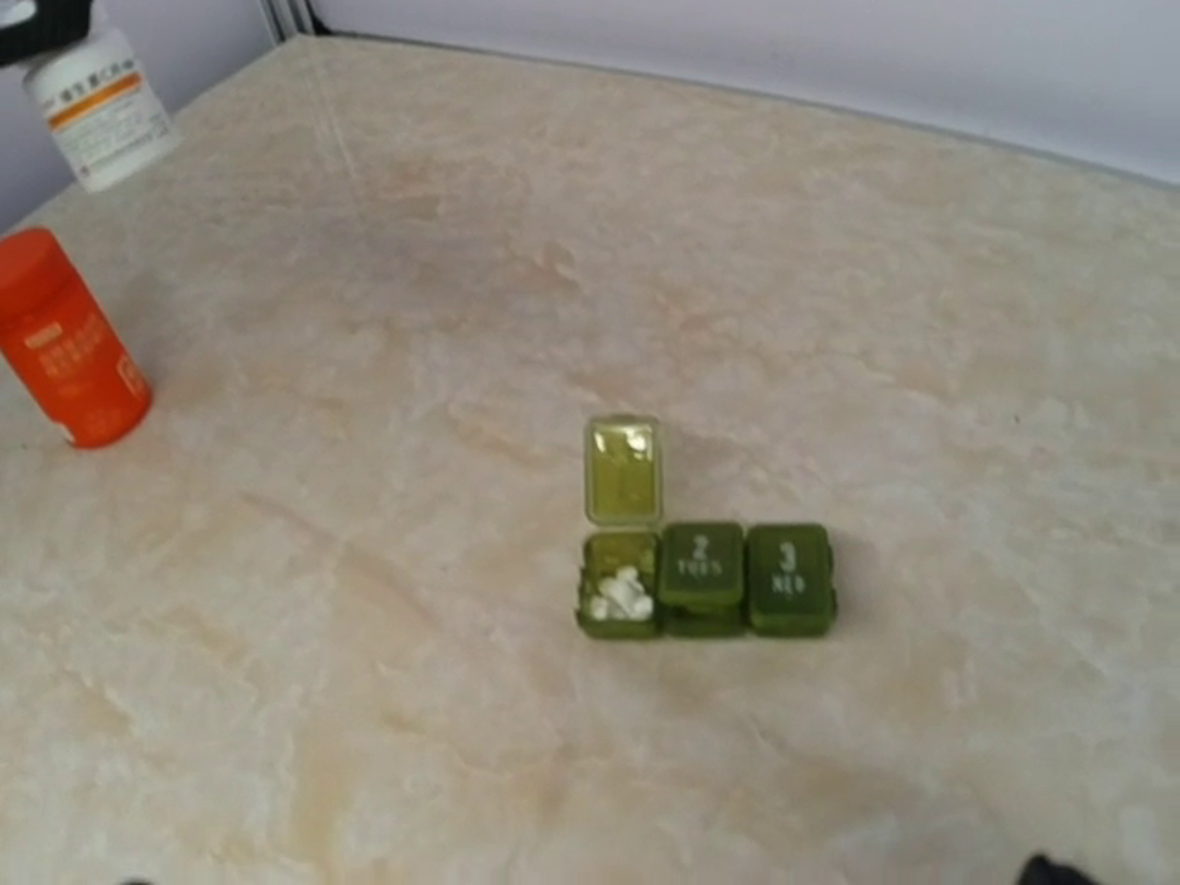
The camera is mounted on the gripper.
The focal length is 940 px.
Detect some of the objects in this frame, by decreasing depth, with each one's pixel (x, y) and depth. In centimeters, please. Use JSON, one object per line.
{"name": "orange bottle", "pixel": [56, 336], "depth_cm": 40.7}
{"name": "green pill box", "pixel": [622, 452], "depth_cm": 34.5}
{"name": "white pill", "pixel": [642, 609], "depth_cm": 32.2}
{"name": "green pill box", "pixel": [790, 589], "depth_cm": 31.1}

